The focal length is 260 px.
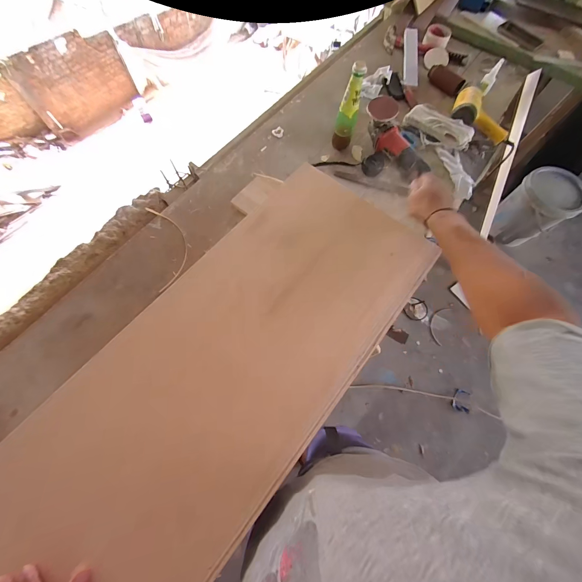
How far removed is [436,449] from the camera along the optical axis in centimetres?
123.5

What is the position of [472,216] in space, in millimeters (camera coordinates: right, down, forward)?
(1209, -493, 1737)

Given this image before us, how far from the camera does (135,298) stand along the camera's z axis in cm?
61.7

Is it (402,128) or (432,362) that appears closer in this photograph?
(402,128)

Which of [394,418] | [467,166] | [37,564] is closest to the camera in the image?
[37,564]

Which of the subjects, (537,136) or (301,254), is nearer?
(301,254)

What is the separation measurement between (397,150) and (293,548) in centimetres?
88.9

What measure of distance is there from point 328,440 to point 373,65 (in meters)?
1.282

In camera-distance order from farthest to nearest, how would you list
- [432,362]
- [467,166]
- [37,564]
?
[432,362] → [467,166] → [37,564]

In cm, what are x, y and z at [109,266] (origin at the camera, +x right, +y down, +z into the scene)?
(-43.0, -5.7, 61.7)

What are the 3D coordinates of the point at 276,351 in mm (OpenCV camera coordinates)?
(-23, 93, 400)

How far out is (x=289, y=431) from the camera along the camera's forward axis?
36.7cm

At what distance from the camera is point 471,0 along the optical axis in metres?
1.070

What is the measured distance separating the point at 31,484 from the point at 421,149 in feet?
3.766

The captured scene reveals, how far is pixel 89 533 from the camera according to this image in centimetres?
32.6

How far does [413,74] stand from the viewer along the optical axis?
94.5cm

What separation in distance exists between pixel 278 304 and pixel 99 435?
1.020 ft

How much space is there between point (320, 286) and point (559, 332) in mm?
292

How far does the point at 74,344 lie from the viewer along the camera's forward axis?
0.564 metres

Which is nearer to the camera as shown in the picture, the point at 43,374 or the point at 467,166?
the point at 43,374

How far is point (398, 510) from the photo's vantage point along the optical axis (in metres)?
0.199

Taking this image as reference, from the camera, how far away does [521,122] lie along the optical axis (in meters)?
1.063

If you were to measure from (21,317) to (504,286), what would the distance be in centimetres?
121.0
